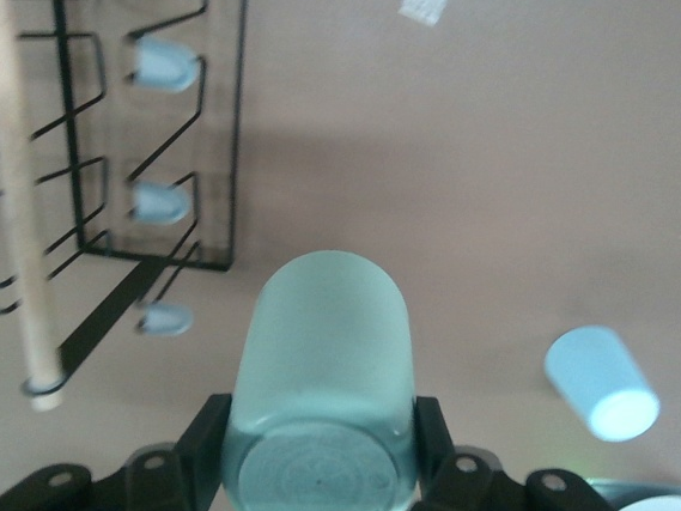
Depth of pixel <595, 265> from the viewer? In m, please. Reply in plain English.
The depth is 0.413 metres.
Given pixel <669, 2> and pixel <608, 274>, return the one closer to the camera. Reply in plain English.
Pixel <669, 2> is nearer the lens.
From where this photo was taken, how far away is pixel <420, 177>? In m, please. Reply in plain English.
Somewhere near 0.382 metres.
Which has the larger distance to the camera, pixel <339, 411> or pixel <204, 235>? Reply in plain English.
Pixel <204, 235> is the more distant one.
